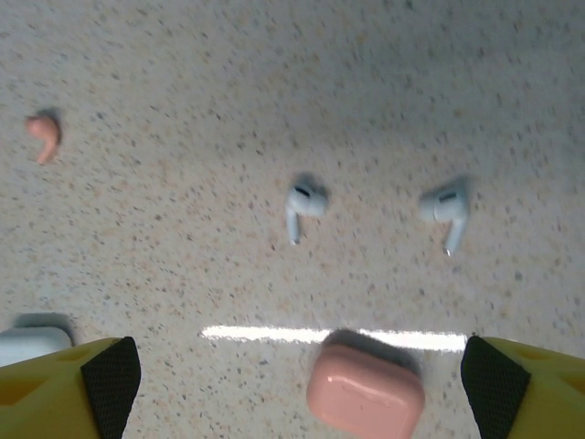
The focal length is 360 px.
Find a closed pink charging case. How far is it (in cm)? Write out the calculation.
Location: (366, 389)
Opposite edges: (311, 375), (419, 417)
Span in the image = √((419 - 311)² + (417 - 375)²) = 116 px
Actual span ≈ 5.8 cm
Distance = focal length · actual span / span in the image = 360 · 5.8 / 116 = 18.0 cm
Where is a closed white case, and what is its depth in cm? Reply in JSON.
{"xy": [32, 343], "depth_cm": 24.6}
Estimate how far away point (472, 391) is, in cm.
8.8
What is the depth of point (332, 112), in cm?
18.8
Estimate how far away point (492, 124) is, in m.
0.170
